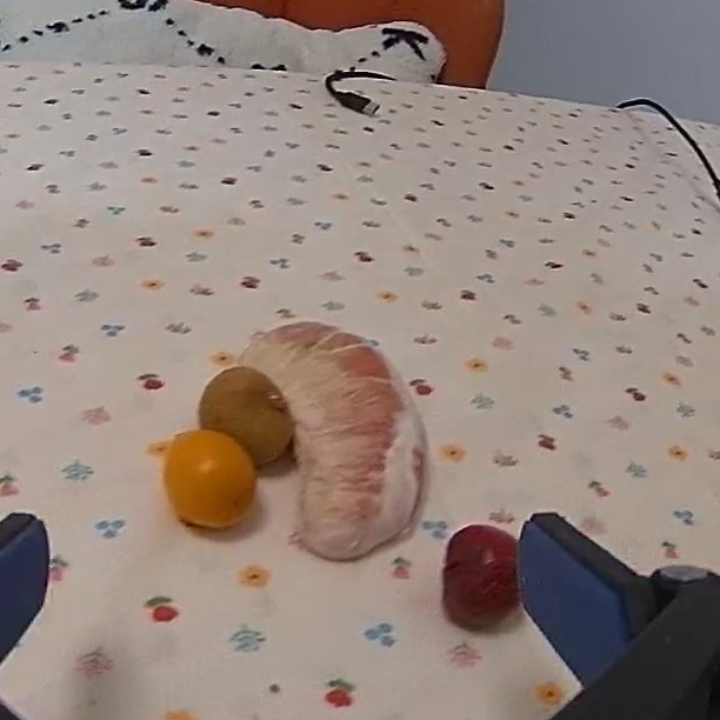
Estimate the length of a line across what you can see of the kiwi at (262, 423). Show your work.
Real span ≈ 2.9 cm
Endpoints: (209, 384), (293, 445)
Span in the image = √((293 - 209)² + (445 - 384)²) = 104 px
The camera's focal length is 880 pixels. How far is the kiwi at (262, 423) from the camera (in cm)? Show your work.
Depth = focal length × real span / span in the image = 880 × 2.9 / 104 = 24.5 cm
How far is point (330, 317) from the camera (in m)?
0.320
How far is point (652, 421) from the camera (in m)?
0.300
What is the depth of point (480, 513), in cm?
24.8
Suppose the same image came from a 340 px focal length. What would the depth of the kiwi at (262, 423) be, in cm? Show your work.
Depth = focal length × real span / span in the image = 340 × 2.9 / 104 = 9.5 cm
